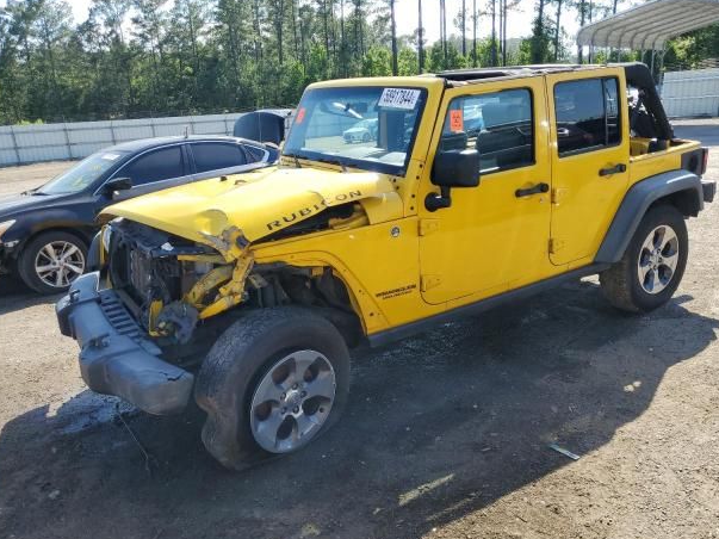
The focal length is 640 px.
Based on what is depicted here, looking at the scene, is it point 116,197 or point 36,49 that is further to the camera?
point 36,49

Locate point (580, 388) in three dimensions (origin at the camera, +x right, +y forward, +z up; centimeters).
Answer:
(152, 437, -82)

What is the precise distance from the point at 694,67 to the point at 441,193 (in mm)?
41816

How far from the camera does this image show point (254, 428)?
3.44 m

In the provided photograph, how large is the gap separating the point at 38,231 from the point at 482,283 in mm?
5255

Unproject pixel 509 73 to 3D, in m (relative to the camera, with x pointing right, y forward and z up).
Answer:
(1.06, 4.48, 1.38)

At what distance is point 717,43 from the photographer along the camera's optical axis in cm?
4049

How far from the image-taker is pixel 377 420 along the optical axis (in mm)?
4112

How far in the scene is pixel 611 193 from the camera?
4984mm

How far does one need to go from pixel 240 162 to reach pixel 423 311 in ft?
15.9

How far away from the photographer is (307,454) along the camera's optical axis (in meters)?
3.74

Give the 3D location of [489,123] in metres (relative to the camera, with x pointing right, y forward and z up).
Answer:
(0.87, 4.22, 0.97)

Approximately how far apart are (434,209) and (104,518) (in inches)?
98.3

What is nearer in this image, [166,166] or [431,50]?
[166,166]

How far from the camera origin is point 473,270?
427 cm

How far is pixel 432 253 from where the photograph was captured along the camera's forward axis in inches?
158

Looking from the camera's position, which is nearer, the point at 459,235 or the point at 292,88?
the point at 459,235

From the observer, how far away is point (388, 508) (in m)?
3.23

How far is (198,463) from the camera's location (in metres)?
3.71

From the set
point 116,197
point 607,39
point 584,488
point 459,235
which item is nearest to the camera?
point 584,488

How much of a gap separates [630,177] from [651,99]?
116 cm

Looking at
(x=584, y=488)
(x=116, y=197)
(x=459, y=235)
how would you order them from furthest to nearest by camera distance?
(x=116, y=197), (x=459, y=235), (x=584, y=488)

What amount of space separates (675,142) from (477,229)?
2876mm
